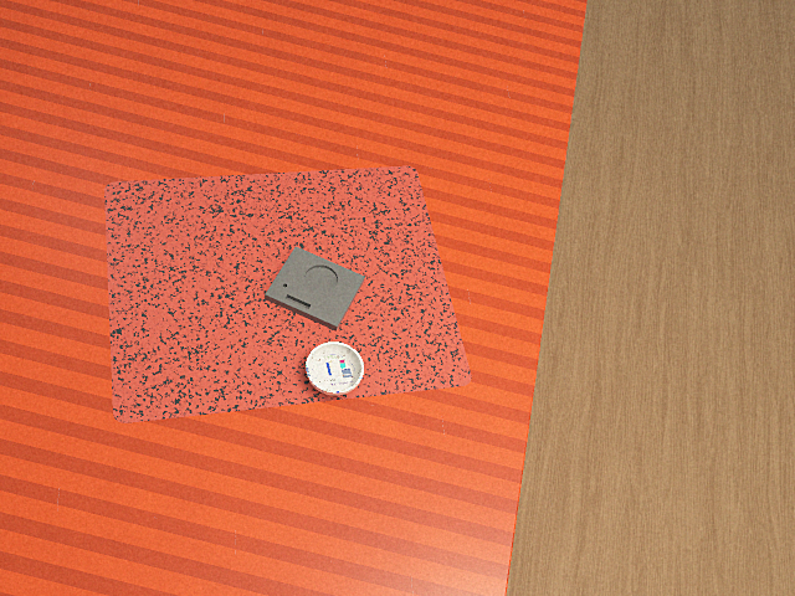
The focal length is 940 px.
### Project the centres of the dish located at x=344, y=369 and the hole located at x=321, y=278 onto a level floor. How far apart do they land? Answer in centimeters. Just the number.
14.0

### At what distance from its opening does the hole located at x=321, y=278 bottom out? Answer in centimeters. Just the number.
0.5

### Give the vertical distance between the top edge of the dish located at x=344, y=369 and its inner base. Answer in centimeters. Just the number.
2.0

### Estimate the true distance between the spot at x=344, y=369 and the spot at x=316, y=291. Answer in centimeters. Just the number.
12.0

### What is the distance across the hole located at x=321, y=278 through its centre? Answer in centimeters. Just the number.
4.5

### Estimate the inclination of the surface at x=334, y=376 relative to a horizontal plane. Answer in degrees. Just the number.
0

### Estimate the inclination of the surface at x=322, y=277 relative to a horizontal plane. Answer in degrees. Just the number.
0

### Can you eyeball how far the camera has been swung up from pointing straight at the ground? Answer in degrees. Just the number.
34

